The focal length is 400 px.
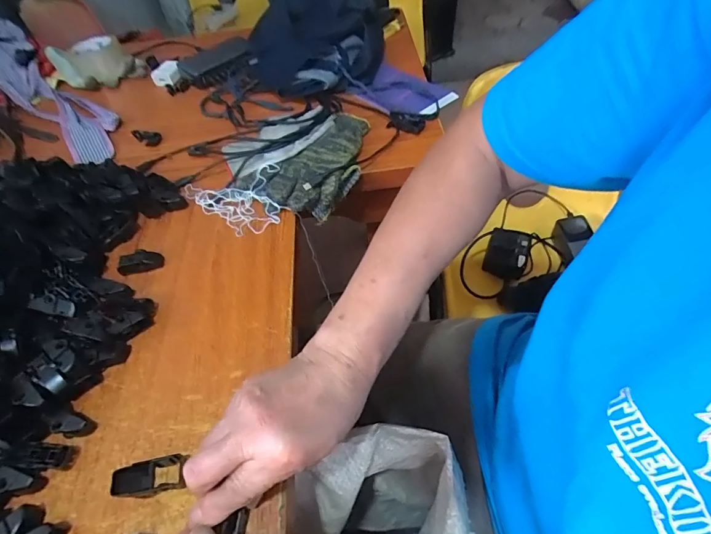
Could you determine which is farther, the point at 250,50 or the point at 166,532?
the point at 250,50

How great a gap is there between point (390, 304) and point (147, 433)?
0.230 meters

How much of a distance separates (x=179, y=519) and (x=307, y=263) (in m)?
0.716

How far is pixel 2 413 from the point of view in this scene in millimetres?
319

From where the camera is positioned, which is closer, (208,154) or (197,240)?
(197,240)

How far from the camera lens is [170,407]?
34.7 cm

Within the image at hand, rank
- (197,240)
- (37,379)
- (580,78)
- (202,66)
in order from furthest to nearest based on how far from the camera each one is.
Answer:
(202,66) > (197,240) > (37,379) > (580,78)

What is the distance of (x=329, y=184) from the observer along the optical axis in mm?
477

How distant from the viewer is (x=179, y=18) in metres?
2.078

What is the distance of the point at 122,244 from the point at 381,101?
402 mm

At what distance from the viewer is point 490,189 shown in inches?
12.87

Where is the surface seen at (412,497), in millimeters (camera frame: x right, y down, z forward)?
(57, 232, 406)

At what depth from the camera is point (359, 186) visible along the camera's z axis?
1.694 ft

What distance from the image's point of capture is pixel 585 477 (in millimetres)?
227

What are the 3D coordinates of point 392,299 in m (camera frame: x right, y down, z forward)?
(0.028, 0.024, 0.304)

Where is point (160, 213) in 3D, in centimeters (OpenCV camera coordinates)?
(-23.6, -6.4, 48.8)

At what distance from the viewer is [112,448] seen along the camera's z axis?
331 millimetres

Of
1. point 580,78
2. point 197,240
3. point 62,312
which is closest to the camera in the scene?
point 580,78

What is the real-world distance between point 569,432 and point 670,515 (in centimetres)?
6.1

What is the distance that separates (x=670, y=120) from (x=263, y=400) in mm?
279

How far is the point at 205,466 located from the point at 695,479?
0.256 m

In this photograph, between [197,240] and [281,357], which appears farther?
[197,240]

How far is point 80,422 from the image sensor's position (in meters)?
0.328
